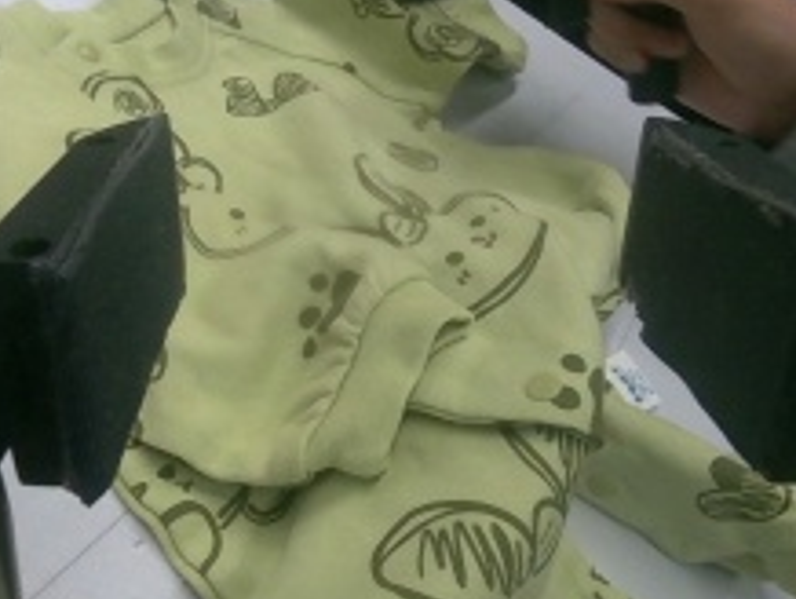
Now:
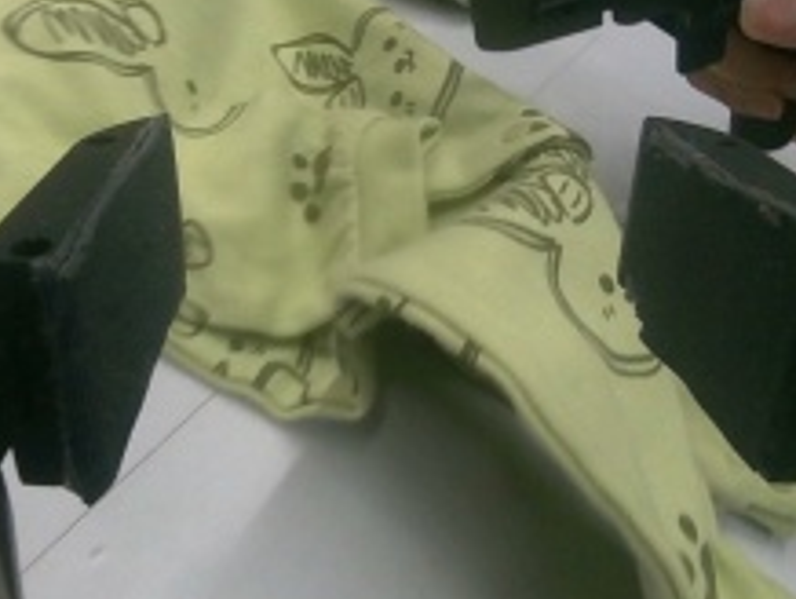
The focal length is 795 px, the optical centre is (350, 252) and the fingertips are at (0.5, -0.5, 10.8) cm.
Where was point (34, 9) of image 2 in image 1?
[96, 96]
